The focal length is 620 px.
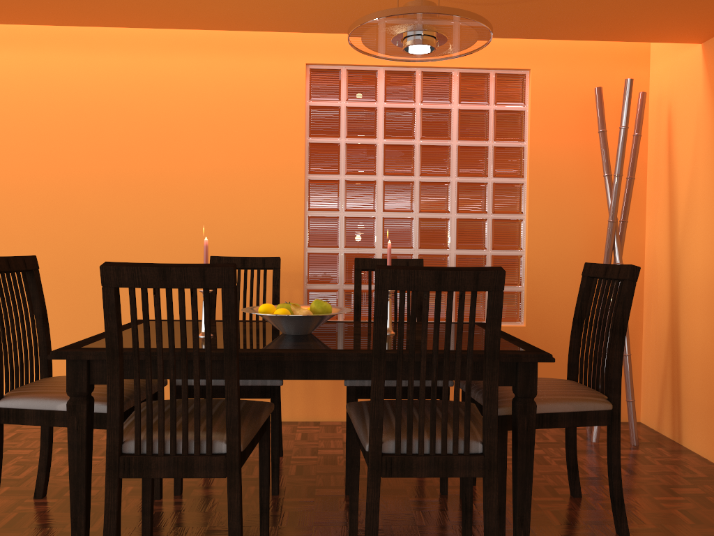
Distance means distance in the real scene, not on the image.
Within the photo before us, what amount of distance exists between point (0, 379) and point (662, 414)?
106 inches

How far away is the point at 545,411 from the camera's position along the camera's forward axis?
5.78ft

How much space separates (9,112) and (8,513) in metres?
1.86

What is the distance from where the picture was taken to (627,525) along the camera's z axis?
182 centimetres

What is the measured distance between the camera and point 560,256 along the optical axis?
3.02m

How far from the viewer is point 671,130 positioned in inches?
111

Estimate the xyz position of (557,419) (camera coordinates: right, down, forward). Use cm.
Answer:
(58, 44, 179)

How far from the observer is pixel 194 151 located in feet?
9.62

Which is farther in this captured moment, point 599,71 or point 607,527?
point 599,71

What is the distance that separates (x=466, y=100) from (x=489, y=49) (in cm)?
26

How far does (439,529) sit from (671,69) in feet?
7.48

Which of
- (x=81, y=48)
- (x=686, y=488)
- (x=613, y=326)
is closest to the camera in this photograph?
(x=613, y=326)

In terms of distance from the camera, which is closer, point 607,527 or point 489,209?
point 607,527

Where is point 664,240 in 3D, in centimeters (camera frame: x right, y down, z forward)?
(142, -13, 286)

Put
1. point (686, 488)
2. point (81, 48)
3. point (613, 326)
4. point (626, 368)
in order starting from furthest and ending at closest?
point (81, 48), point (626, 368), point (686, 488), point (613, 326)

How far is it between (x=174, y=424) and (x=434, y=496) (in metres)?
1.08

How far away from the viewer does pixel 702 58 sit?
8.48 ft

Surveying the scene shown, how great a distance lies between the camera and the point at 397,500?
2.07 meters

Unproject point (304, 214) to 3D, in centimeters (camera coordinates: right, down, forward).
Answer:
(-25, -26, 297)

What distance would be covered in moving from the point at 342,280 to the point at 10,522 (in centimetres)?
165

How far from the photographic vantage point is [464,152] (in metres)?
3.00

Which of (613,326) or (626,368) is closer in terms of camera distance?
(613,326)

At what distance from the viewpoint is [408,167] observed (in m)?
3.00
